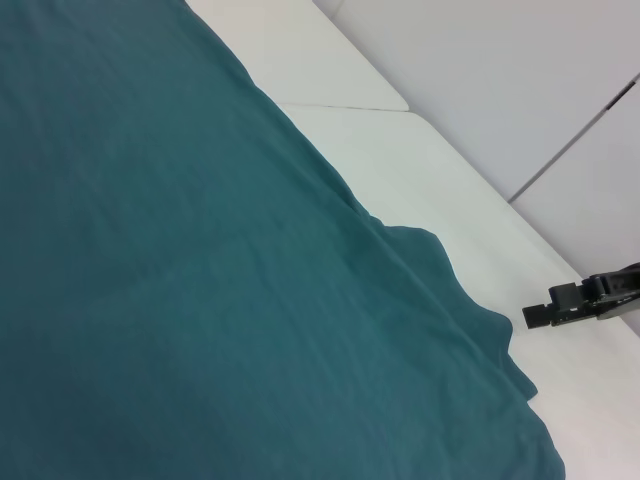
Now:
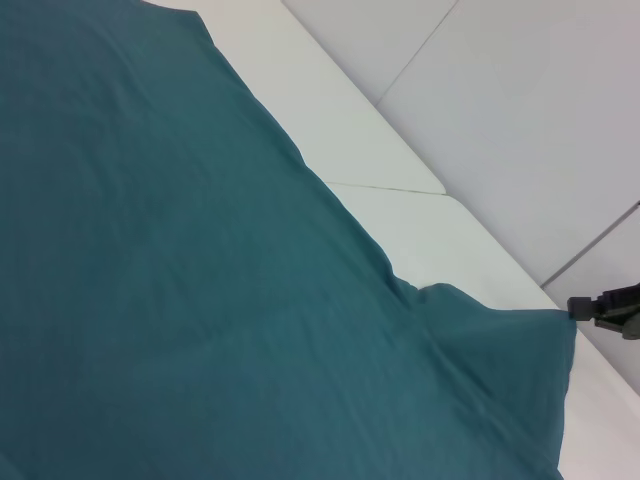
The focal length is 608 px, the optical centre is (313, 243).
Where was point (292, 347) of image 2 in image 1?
[243, 280]
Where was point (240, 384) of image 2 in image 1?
[184, 323]
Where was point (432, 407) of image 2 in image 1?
[397, 331]
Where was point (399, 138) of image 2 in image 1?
[358, 53]
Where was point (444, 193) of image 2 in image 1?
[407, 110]
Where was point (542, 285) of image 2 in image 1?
[510, 200]
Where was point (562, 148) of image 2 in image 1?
[527, 53]
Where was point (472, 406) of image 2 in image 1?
[438, 327]
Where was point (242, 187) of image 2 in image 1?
[181, 111]
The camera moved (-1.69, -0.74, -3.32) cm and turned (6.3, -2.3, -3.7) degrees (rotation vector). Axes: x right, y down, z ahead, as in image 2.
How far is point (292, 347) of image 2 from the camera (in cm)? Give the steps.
In image 1: (243, 280)
Lens distortion: small
Without the rotation = (243, 280) rotated by (-6.3, 2.3, 3.7) degrees = (262, 344)
Shift in x = 262 - 292 = -30 px
Pixels from centre = 262 - 313 = -51 px
Depth = (focal length * move right - pixels from centre * move ahead) / shift = (608 * (-1.69) - (-51) * (-3.32)) / (-30) = (-1027.52 - 169.32) / (-30) = -1196.84 / (-30) = 39.9 cm
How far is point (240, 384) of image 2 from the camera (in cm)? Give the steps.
In image 1: (184, 323)
Lens distortion: small
Without the rotation = (184, 323) rotated by (-6.3, 2.3, 3.7) degrees = (200, 383)
Shift in x = 200 - 240 = -40 px
Pixels from centre = 200 - 313 = -113 px
Depth = (focal length * move right - pixels from centre * move ahead) / shift = (608 * (-1.69) - (-113) * (-3.32)) / (-40) = (-1027.52 - 375.16) / (-40) = -1402.68 / (-40) = 35.1 cm
